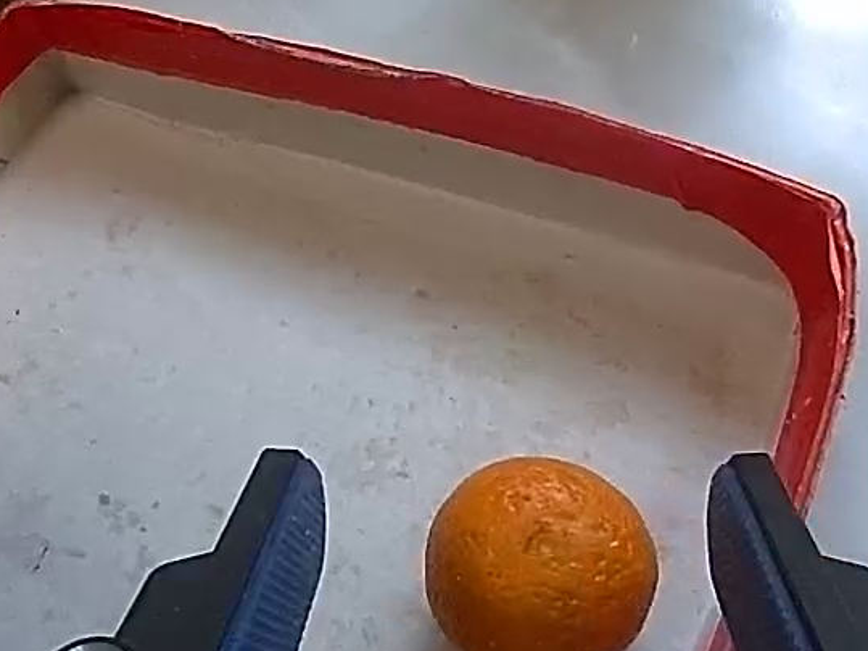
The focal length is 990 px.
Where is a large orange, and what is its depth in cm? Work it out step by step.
Location: (541, 569)
Edges: (442, 504), (637, 634)
Size in pixels = sqrt((637 - 442)^2 + (634 - 504)^2) = 234 px
Actual size ≈ 3.4 cm
Distance = focal length * actual size / size in pixels = 990 * 3.4 / 234 = 14.4 cm
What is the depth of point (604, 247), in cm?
19.3
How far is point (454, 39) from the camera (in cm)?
25.0
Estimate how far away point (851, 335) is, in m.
0.148
